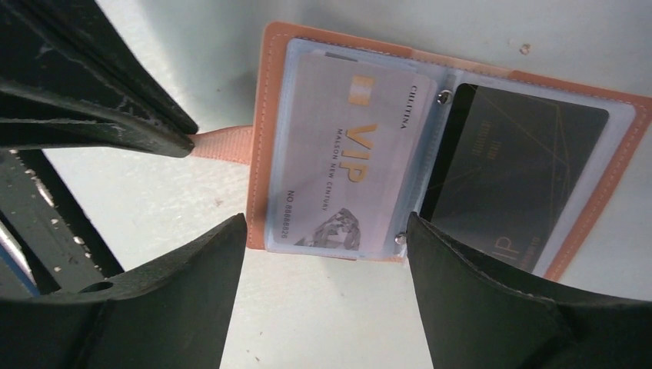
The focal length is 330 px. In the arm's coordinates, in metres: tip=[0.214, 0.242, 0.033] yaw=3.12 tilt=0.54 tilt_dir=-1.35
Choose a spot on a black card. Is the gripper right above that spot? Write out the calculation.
Black card: pixel (519, 140)
Where the gripper would land: (325, 220)
Gap right in the picture ≈ 0.080 m
Gap up in the picture ≈ 0.037 m
Picture right, in the arm's axes = (cos(yaw), sin(yaw)) = (cos(3.12), sin(3.12)) = (-1.000, 0.022)
Picture up, in the arm's axes = (-sin(yaw), cos(yaw)) = (-0.022, -1.000)
Move = gap right × picture right + gap up × picture up = 0.080 × (-1.000, 0.022) + 0.037 × (-0.022, -1.000) = (-0.081, -0.035) m
New position = tip + move = (0.214, 0.242) + (-0.081, -0.035) = (0.133, 0.207) m
Length of the move = √((-0.081)² + (-0.035)²) = 0.088 m
Lined up (within 0.02 m)? 0.088 ≥ 0.02, so no
